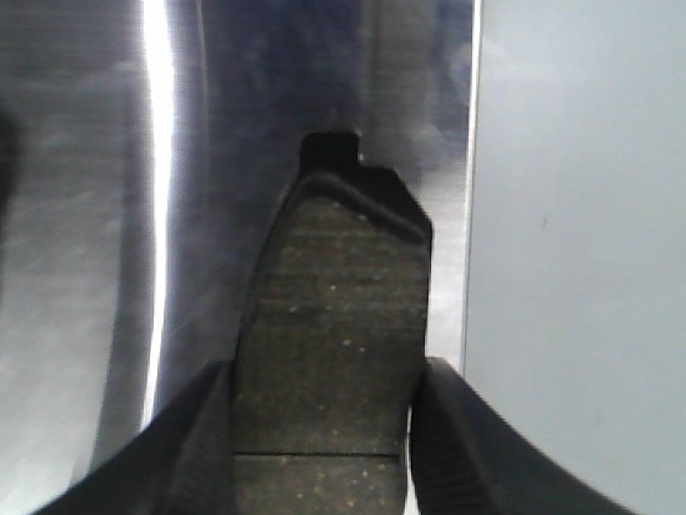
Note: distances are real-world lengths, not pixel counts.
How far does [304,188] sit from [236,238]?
11.0cm

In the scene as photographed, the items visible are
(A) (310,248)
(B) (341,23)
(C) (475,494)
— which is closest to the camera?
(C) (475,494)

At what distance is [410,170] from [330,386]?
0.390 ft

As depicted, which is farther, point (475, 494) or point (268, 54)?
point (268, 54)

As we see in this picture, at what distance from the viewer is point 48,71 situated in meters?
0.223

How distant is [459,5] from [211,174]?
0.103 m

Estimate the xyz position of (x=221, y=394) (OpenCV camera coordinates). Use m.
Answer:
(-0.020, 0.023, 0.105)

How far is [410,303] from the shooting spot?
0.111m

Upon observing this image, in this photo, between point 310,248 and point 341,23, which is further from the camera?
point 341,23

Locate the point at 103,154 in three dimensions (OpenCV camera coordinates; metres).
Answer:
(-0.086, -0.037, 0.221)

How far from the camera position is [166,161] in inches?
8.63

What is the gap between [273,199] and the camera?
0.708 ft

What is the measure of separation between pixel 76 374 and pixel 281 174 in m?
0.103

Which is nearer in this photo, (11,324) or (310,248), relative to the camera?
(310,248)

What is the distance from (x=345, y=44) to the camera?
0.215 m

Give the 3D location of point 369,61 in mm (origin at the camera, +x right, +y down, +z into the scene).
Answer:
(9, -68, 215)

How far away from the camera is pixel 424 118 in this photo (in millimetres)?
214

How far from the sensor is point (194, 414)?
0.094 metres

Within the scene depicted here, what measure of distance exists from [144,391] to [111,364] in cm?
1.5

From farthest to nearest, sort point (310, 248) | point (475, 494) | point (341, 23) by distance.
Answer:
point (341, 23) > point (310, 248) > point (475, 494)

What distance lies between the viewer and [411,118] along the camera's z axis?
0.215 meters

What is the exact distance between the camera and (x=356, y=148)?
0.639ft
